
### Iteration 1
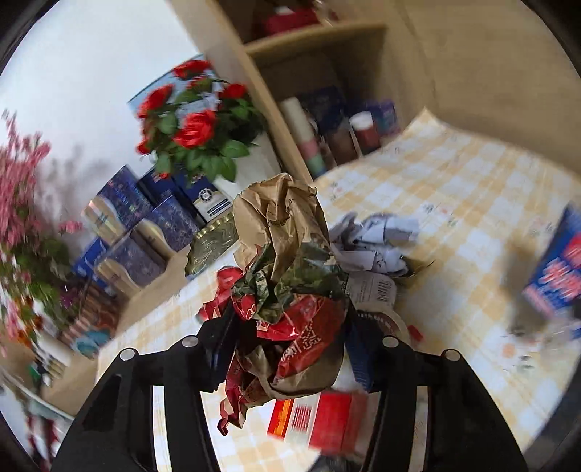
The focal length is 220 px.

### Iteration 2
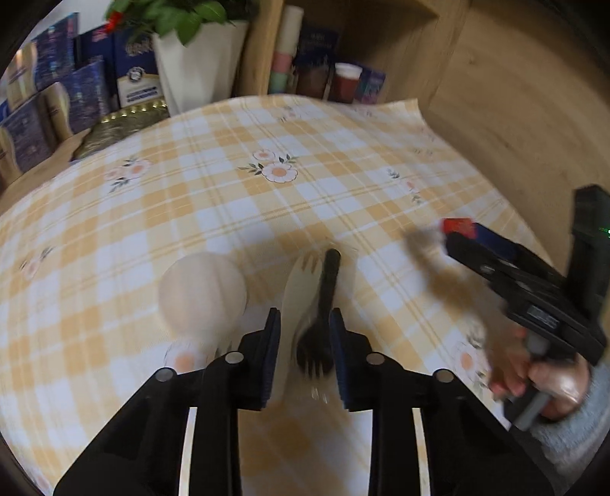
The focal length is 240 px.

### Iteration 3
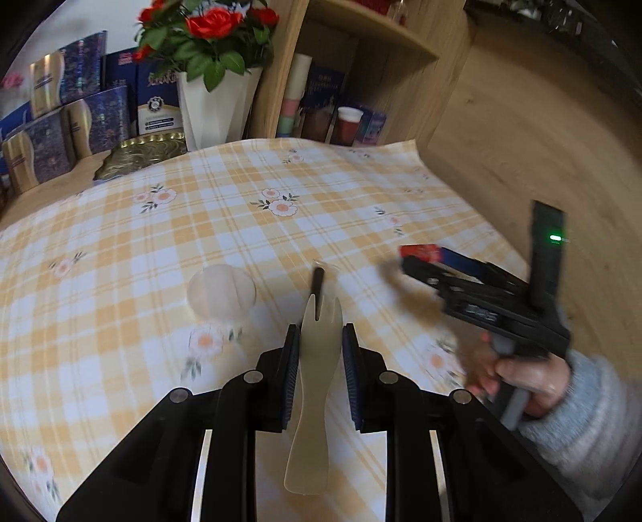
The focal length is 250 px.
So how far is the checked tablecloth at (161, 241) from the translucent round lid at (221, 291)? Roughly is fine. approx. 103 millimeters
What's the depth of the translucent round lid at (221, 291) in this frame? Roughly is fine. approx. 222 millimeters
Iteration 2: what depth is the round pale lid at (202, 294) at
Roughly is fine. approx. 153 millimeters
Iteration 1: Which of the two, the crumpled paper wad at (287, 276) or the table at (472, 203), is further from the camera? the table
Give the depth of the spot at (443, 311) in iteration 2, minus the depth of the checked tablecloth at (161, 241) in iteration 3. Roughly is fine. -56 millimeters
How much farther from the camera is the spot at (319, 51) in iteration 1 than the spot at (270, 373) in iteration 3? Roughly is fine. 518 millimeters
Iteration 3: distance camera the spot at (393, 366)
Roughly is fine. approx. 215 millimeters
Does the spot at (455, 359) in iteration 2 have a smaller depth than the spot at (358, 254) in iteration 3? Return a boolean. true
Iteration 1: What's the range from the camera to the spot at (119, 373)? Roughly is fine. approx. 49 millimeters
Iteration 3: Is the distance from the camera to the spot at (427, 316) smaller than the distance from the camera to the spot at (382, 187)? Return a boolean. true
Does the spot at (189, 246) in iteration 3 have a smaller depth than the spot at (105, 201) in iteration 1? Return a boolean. true
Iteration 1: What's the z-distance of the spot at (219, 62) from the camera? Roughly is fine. approx. 408 millimeters
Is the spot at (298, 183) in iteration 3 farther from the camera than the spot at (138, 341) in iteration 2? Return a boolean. true
